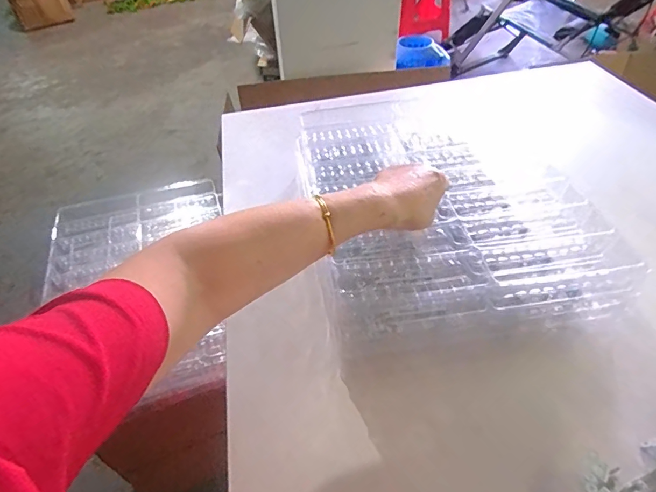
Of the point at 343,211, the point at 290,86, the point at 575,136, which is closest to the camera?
the point at 343,211

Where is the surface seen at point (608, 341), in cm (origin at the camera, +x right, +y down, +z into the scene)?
(33.6, 11.5, 53.8)

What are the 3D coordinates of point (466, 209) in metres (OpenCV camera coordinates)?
(0.183, -0.049, 0.582)

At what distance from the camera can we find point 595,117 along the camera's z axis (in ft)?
2.886

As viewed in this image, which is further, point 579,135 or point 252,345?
point 579,135

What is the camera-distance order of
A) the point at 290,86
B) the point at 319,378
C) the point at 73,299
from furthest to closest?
the point at 290,86 → the point at 319,378 → the point at 73,299

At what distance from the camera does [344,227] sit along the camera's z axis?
0.433m

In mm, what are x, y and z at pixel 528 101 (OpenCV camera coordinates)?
(401, -291, 887)

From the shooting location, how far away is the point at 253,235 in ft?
1.228

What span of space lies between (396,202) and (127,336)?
0.291m

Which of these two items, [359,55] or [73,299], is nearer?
[73,299]

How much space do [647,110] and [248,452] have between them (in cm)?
101.7

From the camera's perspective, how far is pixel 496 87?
0.908 metres

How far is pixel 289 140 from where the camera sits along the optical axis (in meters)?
0.918

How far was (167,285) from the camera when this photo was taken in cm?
32.5

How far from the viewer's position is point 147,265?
32.6 centimetres

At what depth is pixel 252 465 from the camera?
17.57 inches

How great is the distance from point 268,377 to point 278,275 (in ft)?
0.555

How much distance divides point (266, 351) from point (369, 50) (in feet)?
6.360

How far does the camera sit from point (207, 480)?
71.5 centimetres

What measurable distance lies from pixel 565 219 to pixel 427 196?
220 millimetres

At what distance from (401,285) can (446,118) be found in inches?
14.00

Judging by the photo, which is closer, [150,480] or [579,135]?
[150,480]
